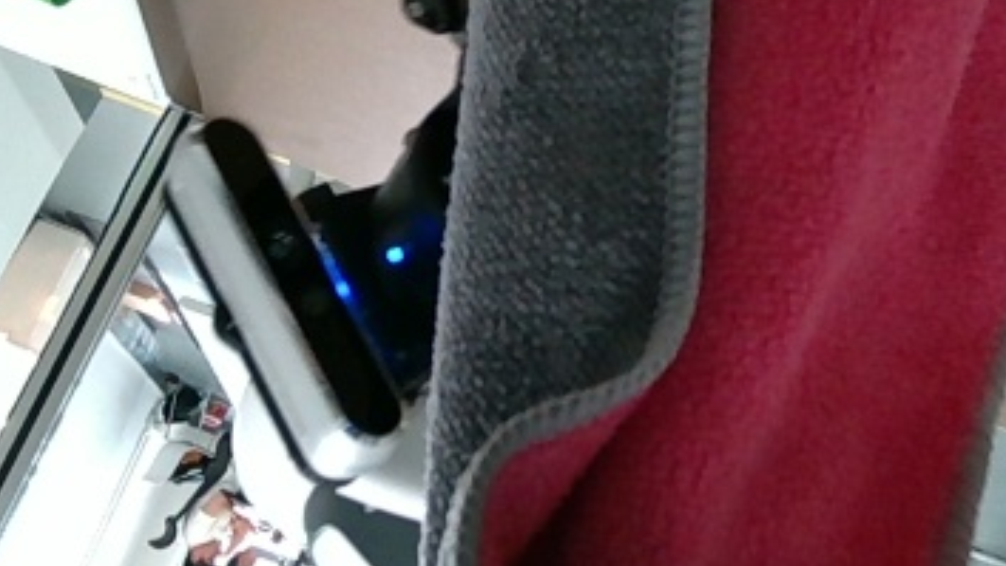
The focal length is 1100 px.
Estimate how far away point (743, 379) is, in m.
0.142
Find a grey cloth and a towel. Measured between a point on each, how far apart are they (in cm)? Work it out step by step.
Grey cloth: pixel (569, 268), depth ≈ 13.8 cm
Towel: pixel (734, 268), depth ≈ 14.4 cm
Difference in the image plane ≈ 2.1 cm
Depth difference = 14.4 - 13.8 = 0.6 cm
Total distance = √(difference in the image plane² + depth difference²) = √(2.1² + 0.6²) = 2.2 cm
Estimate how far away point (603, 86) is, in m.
0.143
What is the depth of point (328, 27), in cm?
97.8
